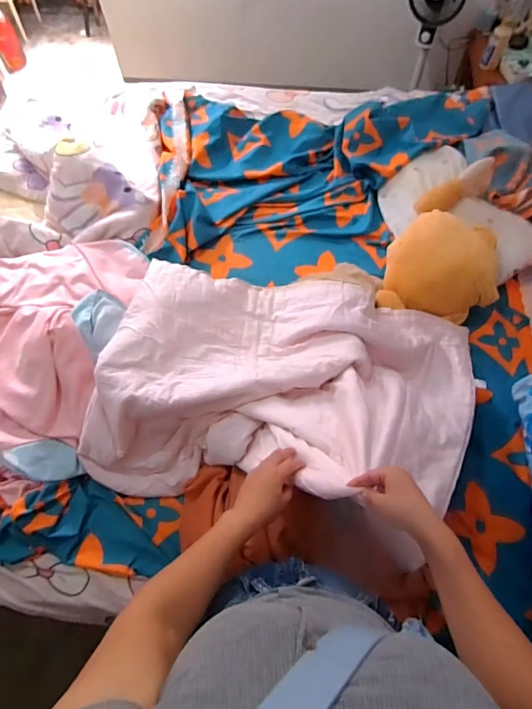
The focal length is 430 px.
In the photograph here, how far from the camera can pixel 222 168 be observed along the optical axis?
4.774 ft

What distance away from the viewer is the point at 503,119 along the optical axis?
1.542m

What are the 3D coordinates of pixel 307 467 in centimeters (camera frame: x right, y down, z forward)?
(6.5, 17.7, 67.6)

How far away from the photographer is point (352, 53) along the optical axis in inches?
82.70

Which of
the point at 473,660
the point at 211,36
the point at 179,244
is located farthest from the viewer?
the point at 211,36

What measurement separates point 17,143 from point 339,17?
5.153 feet

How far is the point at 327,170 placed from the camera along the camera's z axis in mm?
1473

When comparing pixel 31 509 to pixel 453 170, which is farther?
pixel 453 170

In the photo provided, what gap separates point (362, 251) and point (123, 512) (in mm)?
965

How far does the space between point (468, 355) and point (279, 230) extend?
0.652 metres

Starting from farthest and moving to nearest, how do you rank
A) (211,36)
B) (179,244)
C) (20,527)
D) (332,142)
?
(211,36) > (332,142) > (179,244) > (20,527)

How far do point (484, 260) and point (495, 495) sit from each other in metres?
0.583

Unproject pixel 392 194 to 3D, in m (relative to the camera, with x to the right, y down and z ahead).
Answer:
(0.393, -0.499, 1.340)

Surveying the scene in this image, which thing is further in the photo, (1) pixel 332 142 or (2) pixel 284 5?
(2) pixel 284 5

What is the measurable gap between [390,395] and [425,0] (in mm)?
1868

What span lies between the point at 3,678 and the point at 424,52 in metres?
3.052

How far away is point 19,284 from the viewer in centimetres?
109.6

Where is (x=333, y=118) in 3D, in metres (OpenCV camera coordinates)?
(0.261, -0.916, 1.669)

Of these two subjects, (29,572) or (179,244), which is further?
(179,244)

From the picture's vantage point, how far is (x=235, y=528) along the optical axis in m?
0.552

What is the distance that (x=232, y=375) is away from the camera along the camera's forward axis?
84.0 centimetres

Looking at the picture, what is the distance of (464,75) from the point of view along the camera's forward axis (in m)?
2.121

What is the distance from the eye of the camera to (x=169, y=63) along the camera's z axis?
2312 millimetres
